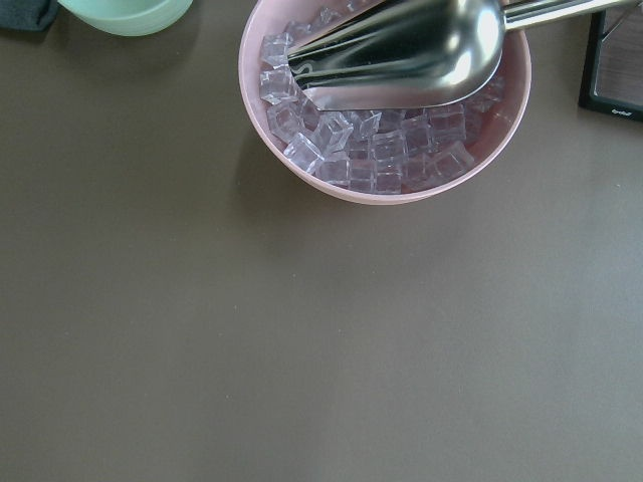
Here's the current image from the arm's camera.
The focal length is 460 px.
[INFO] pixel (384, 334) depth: 0.374 meters
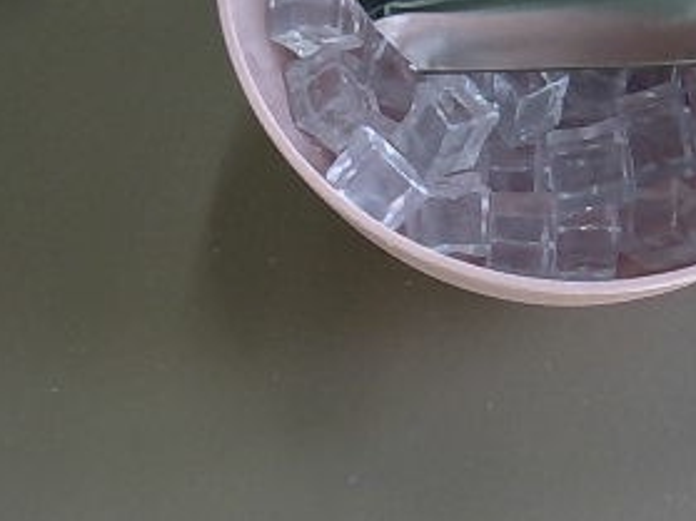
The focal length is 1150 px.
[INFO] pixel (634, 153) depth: 0.348 meters
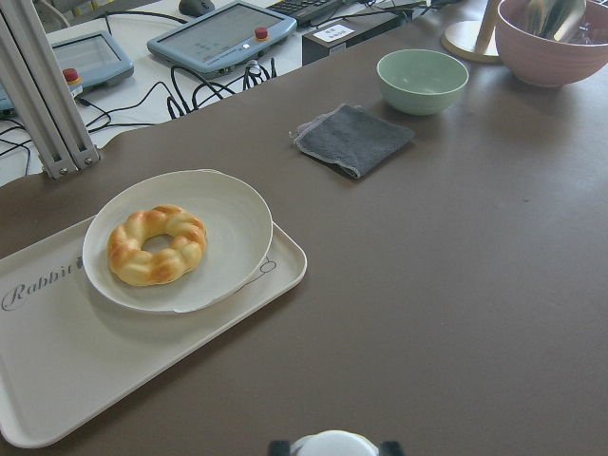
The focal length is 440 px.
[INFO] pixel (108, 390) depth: 0.387 meters
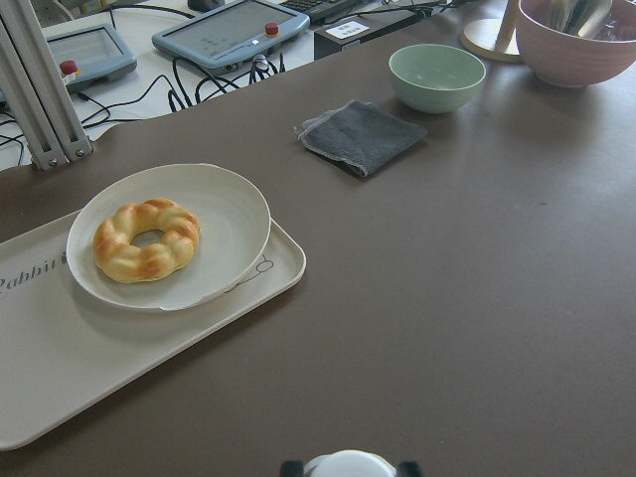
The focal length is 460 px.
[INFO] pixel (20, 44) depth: 0.471 meters
